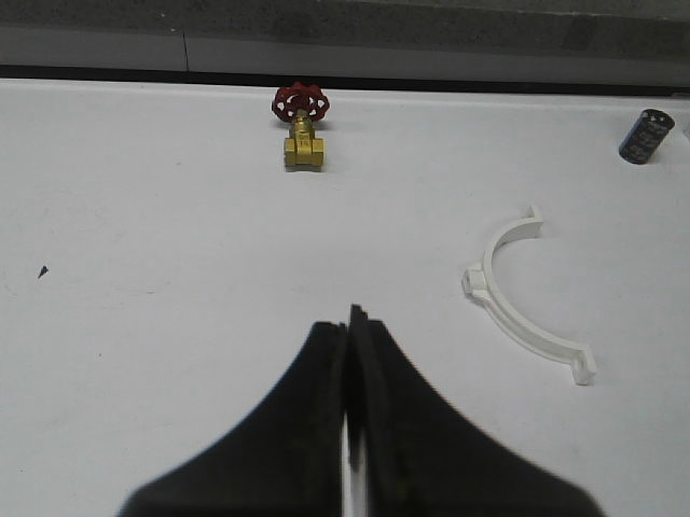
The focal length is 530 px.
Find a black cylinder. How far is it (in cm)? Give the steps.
Position in the image: (652, 126)
Edge pixels: (633, 127), (658, 145)
Apparent size = √((658 − 633)² + (145 − 127)²) = 31 px
Physical size ≈ 2.8 cm
Distance from the camera = focal length × physical size / apparent size = 530 × 2.8 / 31 = 47.9 cm
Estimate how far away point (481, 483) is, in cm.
6.1
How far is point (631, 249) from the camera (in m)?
0.443
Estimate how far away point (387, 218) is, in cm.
44.1
